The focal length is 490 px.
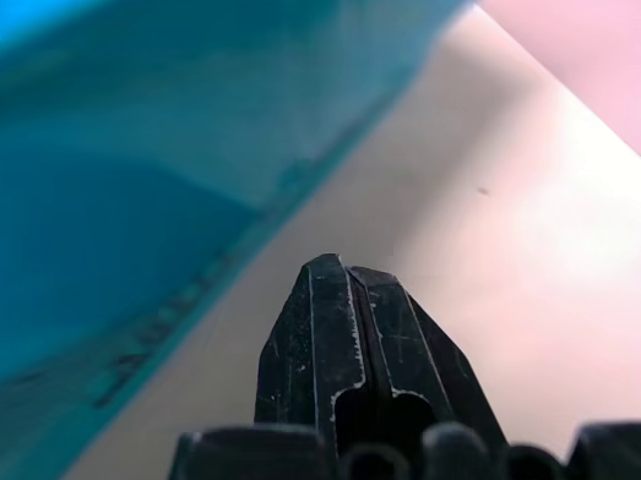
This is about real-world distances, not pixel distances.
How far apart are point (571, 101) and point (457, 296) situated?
0.334 ft

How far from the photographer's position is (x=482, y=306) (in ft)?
0.443

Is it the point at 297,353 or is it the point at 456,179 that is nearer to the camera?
the point at 297,353

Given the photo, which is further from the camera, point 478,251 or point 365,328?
point 478,251

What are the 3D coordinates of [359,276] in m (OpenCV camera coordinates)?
(0.007, 0.007, 0.087)

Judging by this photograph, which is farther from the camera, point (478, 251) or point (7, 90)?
point (478, 251)

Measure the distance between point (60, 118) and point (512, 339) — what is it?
117mm

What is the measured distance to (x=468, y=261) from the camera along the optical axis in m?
0.143

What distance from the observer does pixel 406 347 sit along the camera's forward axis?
0.231 feet

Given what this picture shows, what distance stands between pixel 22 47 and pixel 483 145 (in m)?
0.145

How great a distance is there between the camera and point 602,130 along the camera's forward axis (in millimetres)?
179

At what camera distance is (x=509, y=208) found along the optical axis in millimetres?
155

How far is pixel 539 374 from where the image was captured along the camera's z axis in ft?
0.415

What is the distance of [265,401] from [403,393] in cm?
1.9

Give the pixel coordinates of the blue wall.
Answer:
(107, 146)

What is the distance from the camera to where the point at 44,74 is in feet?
0.189

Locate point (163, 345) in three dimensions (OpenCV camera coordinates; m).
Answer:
(-0.036, 0.024, 0.108)

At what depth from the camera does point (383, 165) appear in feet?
0.506
